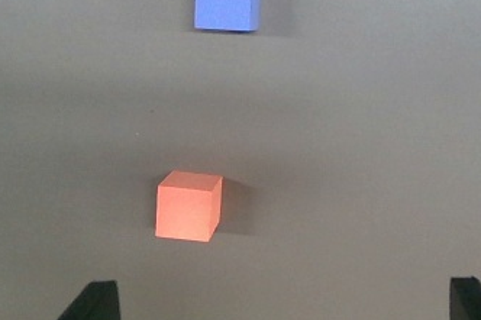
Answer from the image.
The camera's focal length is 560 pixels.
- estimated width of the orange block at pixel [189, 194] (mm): 71
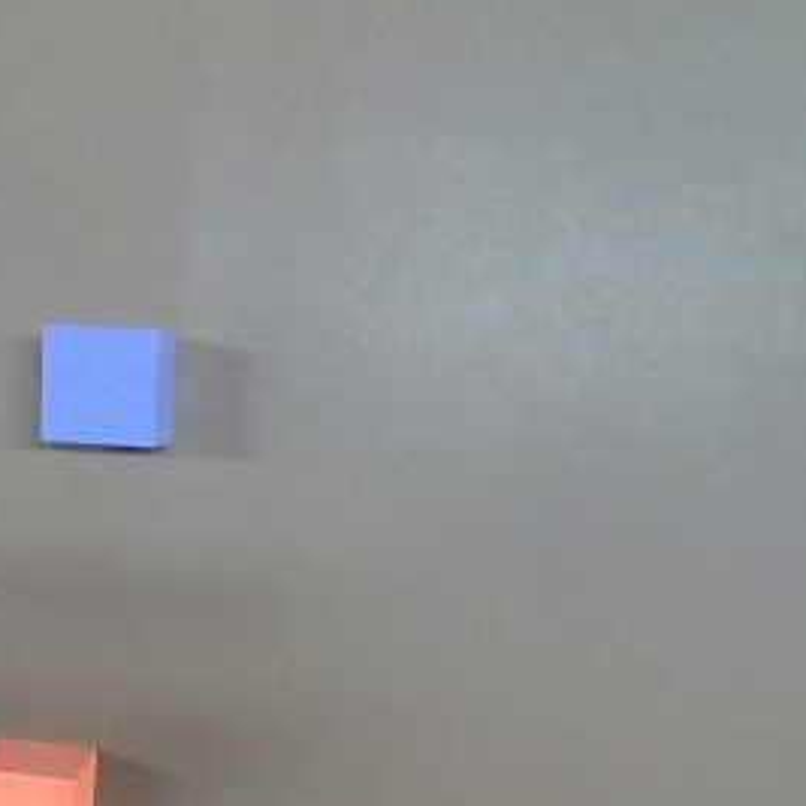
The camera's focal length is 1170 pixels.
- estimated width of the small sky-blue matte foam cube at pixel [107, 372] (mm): 66
